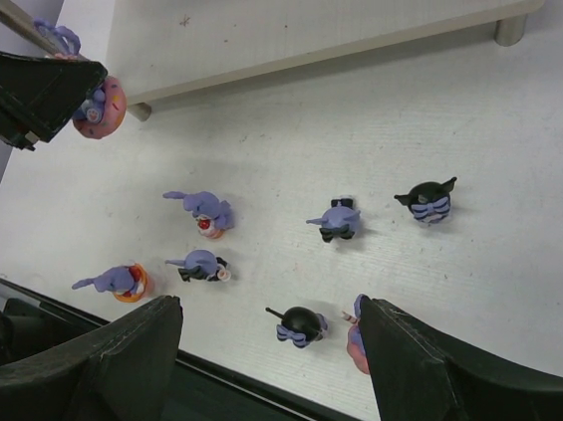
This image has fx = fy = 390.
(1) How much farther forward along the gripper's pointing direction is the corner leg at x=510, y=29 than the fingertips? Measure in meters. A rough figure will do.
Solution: The corner leg at x=510, y=29 is 0.30 m ahead.
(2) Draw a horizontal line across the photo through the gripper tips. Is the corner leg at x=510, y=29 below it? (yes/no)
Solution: No.
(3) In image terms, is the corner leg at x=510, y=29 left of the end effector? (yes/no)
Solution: no
